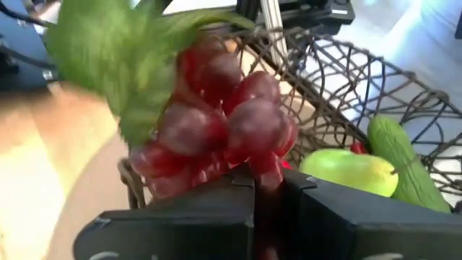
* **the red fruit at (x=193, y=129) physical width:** 18mm
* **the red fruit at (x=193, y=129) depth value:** 85mm
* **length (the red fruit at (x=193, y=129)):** 25mm
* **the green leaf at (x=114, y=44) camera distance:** 86mm
